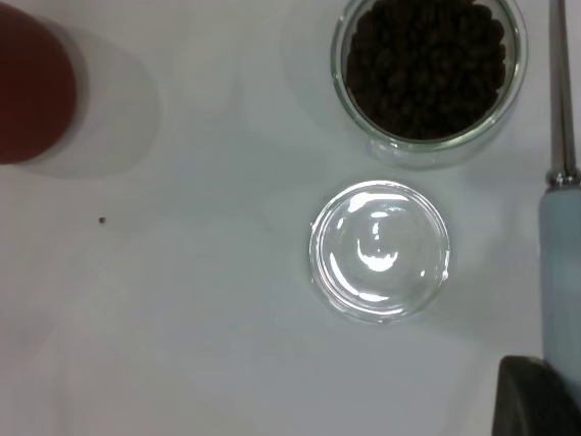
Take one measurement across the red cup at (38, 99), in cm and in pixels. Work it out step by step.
Real size: about 7.8 cm
Edges: (38, 21), (38, 154)
Apparent size = 154 - 21 = 133 px
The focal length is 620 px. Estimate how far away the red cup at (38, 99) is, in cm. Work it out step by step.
Distance = focal length * real size / apparent size = 620 * 7.8 / 133 = 36.4 cm
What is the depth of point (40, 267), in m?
0.402
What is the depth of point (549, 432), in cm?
9.4
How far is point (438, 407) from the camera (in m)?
0.366
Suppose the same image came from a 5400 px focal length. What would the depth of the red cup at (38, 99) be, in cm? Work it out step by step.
Distance = focal length * real size / apparent size = 5400 * 7.8 / 133 = 316.7 cm
